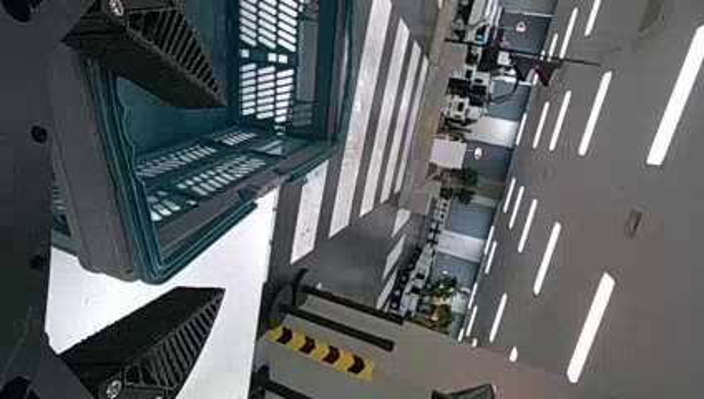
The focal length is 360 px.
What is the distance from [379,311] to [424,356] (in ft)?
1.518

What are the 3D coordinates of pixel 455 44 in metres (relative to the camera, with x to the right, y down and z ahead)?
(1.735, -2.579, 6.009)

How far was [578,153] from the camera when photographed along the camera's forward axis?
18.903 ft

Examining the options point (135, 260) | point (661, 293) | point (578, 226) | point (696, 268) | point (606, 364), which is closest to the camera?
point (135, 260)

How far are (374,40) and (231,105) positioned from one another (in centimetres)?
299.2

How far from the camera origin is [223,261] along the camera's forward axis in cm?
55.0

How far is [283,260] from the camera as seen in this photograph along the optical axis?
2.561m

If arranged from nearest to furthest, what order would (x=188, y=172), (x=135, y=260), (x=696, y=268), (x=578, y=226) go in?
(x=135, y=260) → (x=188, y=172) → (x=696, y=268) → (x=578, y=226)

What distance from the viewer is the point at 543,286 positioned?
5.701 meters

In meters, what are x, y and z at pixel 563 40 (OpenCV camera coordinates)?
(5.456, -4.057, 9.209)

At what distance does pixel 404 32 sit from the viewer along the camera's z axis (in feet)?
13.206

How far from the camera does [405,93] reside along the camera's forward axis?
16.015 feet

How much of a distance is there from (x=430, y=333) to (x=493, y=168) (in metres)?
11.529

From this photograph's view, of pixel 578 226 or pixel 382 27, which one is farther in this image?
pixel 578 226

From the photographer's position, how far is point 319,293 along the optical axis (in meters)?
2.948

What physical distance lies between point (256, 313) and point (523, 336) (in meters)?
6.475

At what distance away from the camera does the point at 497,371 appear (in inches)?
106.04

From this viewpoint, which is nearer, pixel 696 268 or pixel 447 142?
pixel 696 268

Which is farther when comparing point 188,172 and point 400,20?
point 400,20

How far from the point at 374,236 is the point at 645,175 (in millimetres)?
3243

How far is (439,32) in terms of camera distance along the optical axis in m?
5.789

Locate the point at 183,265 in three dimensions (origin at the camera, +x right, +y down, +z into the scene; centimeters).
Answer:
(-10.4, 4.1, 22.0)

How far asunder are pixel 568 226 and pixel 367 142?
11.601ft
